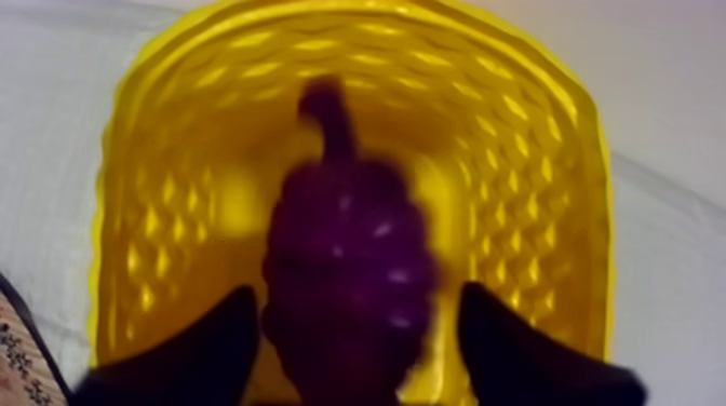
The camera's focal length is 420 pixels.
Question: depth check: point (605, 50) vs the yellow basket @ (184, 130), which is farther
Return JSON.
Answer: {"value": "point (605, 50)"}

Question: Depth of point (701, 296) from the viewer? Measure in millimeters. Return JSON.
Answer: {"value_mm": 268}

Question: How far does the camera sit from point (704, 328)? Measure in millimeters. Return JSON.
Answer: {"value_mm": 266}

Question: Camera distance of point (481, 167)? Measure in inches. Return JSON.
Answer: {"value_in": 8}

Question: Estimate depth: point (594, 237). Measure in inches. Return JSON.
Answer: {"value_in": 6}

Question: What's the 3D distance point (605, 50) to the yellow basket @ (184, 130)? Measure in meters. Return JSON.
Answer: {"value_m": 0.25}

